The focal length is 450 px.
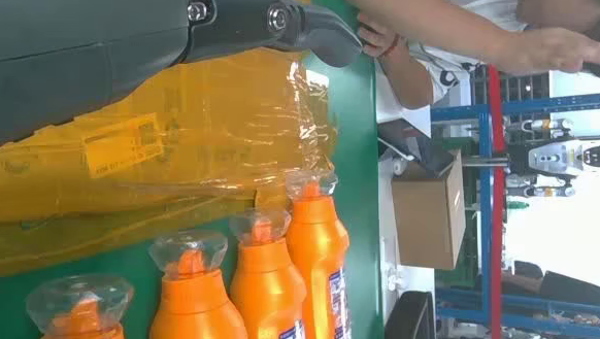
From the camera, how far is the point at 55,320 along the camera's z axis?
0.247m

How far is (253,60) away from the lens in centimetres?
48.1

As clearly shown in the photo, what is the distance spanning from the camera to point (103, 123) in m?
0.308

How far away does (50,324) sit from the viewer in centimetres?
24.7

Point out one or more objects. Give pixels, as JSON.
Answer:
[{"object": "bottle caps", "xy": [187, 253]}, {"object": "yellow plastic packaging", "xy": [156, 141]}]
